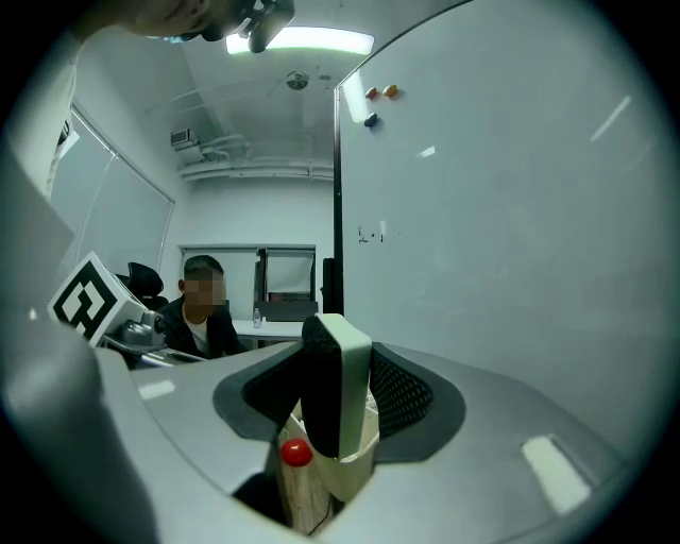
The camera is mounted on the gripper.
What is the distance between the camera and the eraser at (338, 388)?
8.4 centimetres.
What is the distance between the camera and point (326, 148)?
221.5 centimetres.
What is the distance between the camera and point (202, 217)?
196.3 centimetres.
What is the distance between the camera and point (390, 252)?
18.6 centimetres.
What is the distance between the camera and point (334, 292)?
25.5 centimetres.
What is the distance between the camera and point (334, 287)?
25.6 centimetres.
